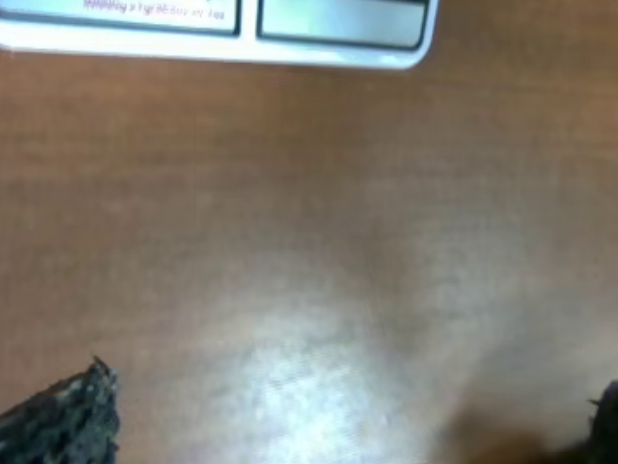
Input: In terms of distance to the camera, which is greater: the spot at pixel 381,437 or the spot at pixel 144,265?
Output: The spot at pixel 381,437
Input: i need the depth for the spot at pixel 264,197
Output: 216 mm
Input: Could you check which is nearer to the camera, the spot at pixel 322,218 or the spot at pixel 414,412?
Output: The spot at pixel 322,218
